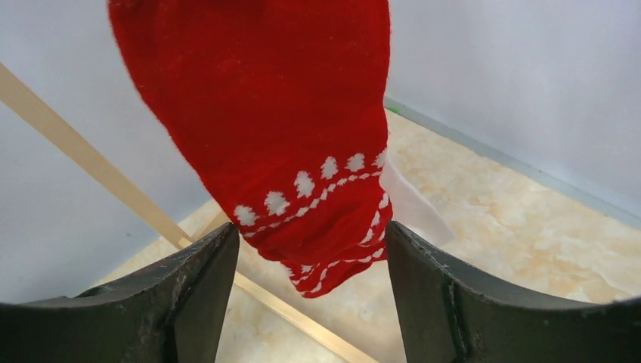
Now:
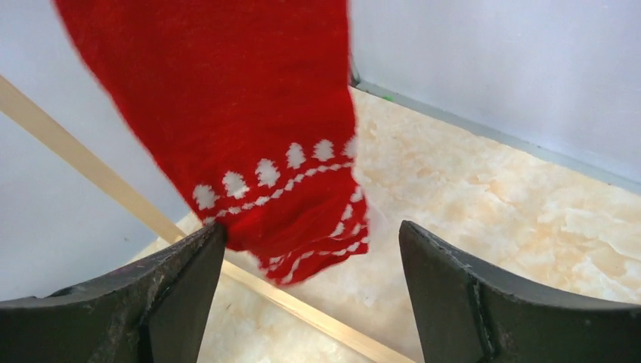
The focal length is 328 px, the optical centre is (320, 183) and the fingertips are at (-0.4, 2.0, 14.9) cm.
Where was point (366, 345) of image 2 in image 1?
[358, 358]
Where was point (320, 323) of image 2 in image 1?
[316, 333]
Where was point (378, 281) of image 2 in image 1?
[377, 296]
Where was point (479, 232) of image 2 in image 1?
[477, 254]
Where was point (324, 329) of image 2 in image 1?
[320, 340]
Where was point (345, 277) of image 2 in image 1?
[344, 291]
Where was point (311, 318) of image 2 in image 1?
[308, 328]
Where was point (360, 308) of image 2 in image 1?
[358, 321]
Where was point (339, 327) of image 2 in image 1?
[335, 340]
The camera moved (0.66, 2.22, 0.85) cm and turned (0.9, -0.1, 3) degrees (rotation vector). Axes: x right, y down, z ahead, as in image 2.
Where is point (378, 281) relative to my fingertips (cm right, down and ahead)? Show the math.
Match in image 1: (377, 296)
Lens distortion: small
Corrected for the turn = (377, 296) rotated by (-0.9, 0.1, -3) degrees = (384, 299)
Parallax in y = 299 − 281 = 18 px
Pixels from centre = 299 − 183 = 116 px
Depth = (focal length × move down − pixels from centre × move ahead) / parallax = (328 × 2.22 − 116 × 0.85) / 18 = (728.16 − 98.6) / 18 = 629.56 / 18 = 35.0 cm
Right of the camera = (x − centre x) × depth / focal length = (378 − 320) × 35.0 / 328 = 6.2 cm
Down from the camera = (y − centre y) × depth / focal length = (281 − 183) × 35.0 / 328 = 10.5 cm
From the fingertips = (right, down, depth) − fingertips = (6.2, 10.5, 35.0) − (-0.4, 2.0, 14.9) = (6.6, 8.5, 20.1) cm
Between the fingers? no
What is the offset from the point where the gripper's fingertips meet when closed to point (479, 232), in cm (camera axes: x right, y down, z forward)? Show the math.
Match in image 1: (477, 254)
Lens distortion: small
Corrected for the turn = (477, 254) rotated by (-0.9, 0.1, -3) degrees = (482, 251)
Parallax in y = 251 − 232 = 19 px
Pixels from centre = 251 − 183 = 68 px
Depth = (focal length × move down − pixels from centre × move ahead) / parallax = (328 × 2.22 − 68 × 0.85) / 19 = (728.16 − 57.8) / 19 = 670.36 / 19 = 35.3 cm
Right of the camera = (x − centre x) × depth / focal length = (479 − 320) × 35.3 / 328 = 17.1 cm
Down from the camera = (y − centre y) × depth / focal length = (232 − 183) × 35.3 / 328 = 5.3 cm
From the fingertips = (right, down, depth) − fingertips = (17.1, 5.3, 35.3) − (-0.4, 2.0, 14.9) = (17.5, 3.3, 20.4) cm
Between the fingers? no
